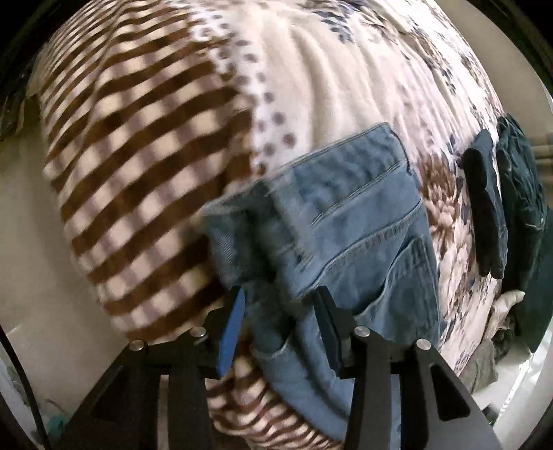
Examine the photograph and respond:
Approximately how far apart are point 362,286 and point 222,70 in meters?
0.21

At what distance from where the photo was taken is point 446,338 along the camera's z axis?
291 millimetres

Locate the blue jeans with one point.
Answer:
(349,222)

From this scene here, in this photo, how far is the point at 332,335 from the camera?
82 millimetres

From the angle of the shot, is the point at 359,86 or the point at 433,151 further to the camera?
the point at 433,151

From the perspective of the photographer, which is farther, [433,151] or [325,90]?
[433,151]

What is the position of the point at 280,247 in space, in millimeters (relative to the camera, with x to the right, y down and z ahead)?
(1, 8, 126)

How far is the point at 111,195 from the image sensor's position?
110mm

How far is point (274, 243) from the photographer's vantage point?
12.6 centimetres

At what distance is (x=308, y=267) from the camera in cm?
13.2

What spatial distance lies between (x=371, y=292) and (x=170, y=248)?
0.529 feet

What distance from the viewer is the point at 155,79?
10.9 cm

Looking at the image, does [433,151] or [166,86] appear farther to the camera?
[433,151]

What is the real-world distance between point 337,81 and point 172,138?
0.16 m

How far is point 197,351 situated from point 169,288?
77mm

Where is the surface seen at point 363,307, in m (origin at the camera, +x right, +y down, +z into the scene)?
(0.072, 0.062, 0.161)

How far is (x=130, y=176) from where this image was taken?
11.4 cm

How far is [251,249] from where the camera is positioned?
131mm
